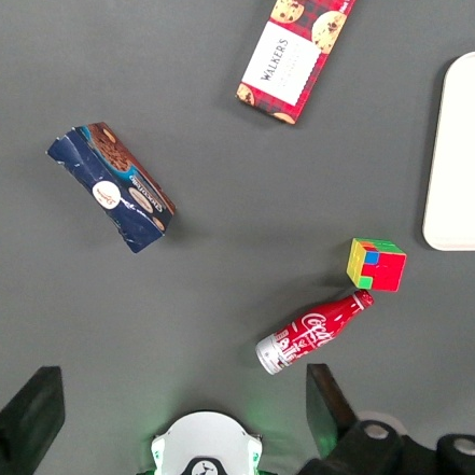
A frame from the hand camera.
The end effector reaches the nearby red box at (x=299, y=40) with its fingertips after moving 11 centimeters to the right, 21 centimeters up and 33 centimeters forward.
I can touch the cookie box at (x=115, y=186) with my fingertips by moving 8 centimeters to the left, 5 centimeters up and 27 centimeters forward.
